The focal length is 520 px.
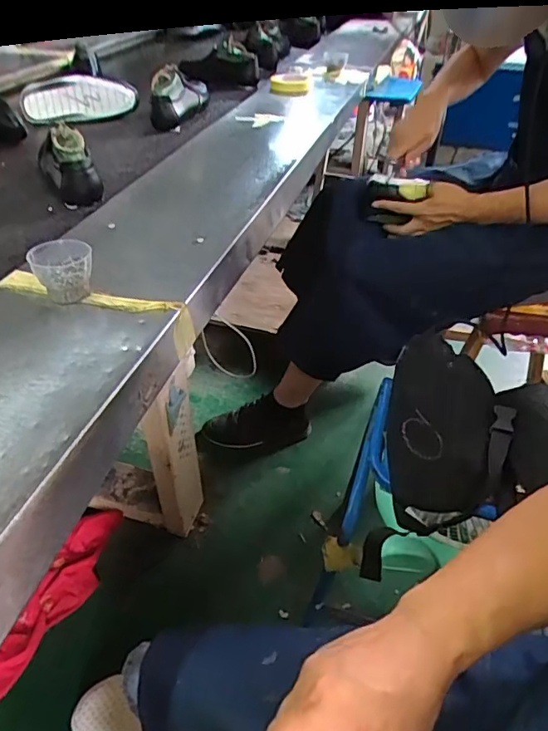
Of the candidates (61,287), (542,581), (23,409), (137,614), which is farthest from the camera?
(137,614)

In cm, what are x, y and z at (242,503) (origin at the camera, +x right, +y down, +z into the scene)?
(-7.0, 30.9, 116.5)

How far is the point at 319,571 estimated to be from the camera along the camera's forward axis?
1046 mm

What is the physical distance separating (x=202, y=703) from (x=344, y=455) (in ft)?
2.915

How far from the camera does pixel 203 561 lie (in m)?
1.080

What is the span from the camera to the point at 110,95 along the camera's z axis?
46.68 inches

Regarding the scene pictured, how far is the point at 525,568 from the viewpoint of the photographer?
13.47 inches

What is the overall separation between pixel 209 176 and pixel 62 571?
787 mm

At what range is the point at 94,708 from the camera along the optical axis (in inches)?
33.33

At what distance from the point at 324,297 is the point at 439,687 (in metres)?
0.833

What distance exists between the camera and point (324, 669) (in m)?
0.318

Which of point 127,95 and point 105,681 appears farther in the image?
point 127,95

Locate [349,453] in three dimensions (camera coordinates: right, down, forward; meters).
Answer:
(0.186, 0.219, 1.288)

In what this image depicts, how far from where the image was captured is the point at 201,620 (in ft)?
3.291

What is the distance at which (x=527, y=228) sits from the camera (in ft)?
3.028

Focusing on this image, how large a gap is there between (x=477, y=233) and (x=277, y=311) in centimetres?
73.1

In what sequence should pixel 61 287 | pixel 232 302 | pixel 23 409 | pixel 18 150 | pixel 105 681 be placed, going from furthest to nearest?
1. pixel 232 302
2. pixel 18 150
3. pixel 105 681
4. pixel 61 287
5. pixel 23 409

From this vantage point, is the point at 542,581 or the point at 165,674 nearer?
the point at 542,581

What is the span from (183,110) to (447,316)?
29.17 inches

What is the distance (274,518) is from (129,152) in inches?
31.46

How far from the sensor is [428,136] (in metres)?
1.106

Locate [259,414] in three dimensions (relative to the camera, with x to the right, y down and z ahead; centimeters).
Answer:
(-3.6, 12.2, 129.0)

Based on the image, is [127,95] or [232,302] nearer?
[127,95]
